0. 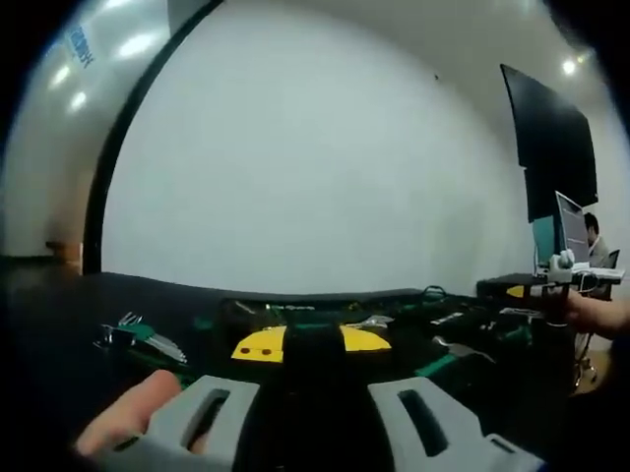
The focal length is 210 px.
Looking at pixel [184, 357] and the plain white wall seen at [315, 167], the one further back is the plain white wall seen at [315, 167].
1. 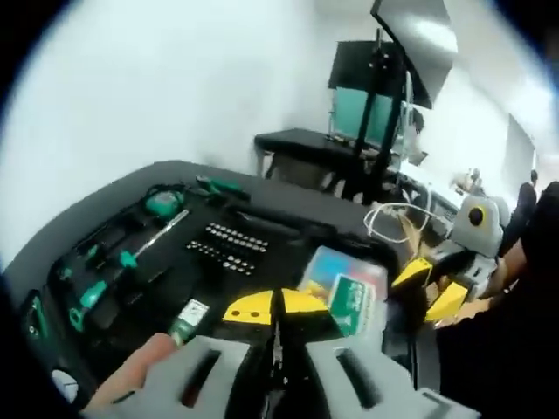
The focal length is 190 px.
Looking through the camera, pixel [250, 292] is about 14.3 centimetres away.
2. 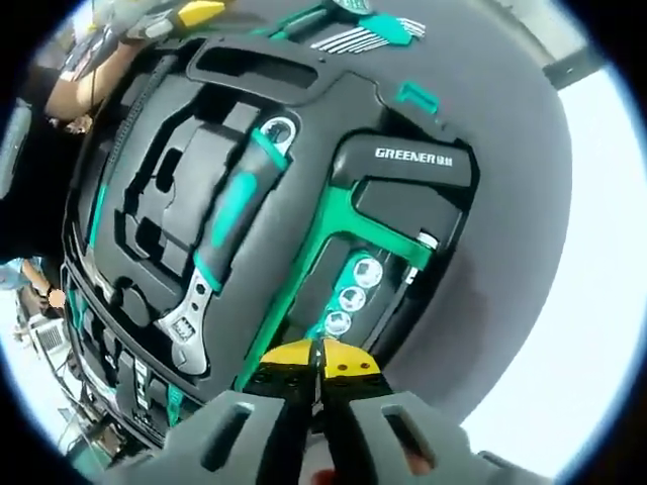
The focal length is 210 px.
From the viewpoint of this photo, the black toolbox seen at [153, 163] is 11.6 centimetres away.
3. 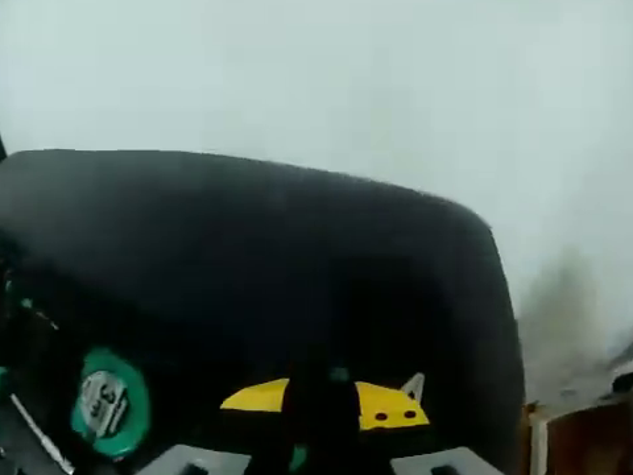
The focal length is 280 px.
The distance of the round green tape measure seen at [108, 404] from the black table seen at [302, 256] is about 16.0 centimetres.
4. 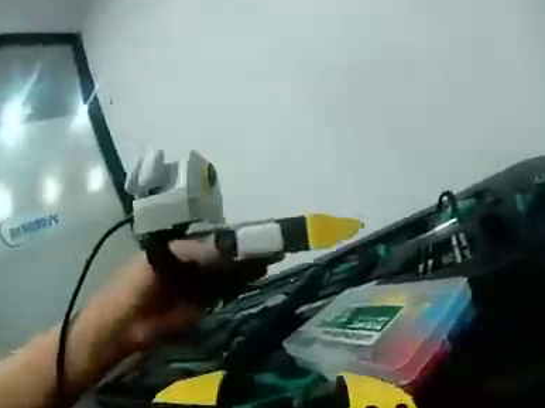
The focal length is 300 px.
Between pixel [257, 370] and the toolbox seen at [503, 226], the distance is 24.7 centimetres.
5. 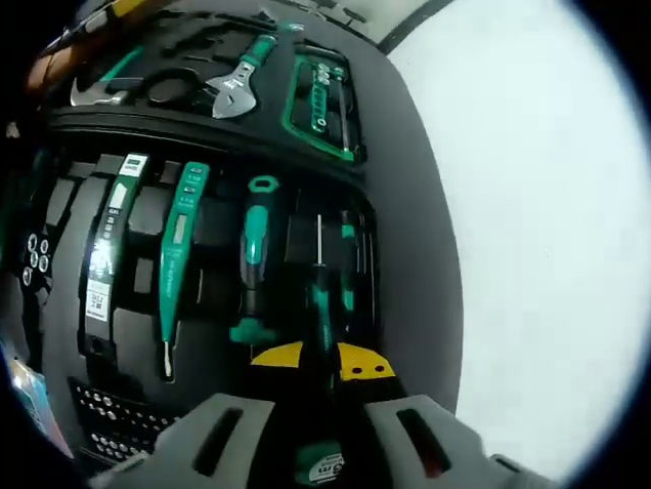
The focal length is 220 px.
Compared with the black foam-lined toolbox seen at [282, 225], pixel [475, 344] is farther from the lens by 12.6 centimetres.
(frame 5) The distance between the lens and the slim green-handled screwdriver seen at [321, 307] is 12.6 centimetres.
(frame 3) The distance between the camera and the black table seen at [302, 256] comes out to 20.1 centimetres.
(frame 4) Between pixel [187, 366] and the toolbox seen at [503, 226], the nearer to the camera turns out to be the toolbox seen at [503, 226].
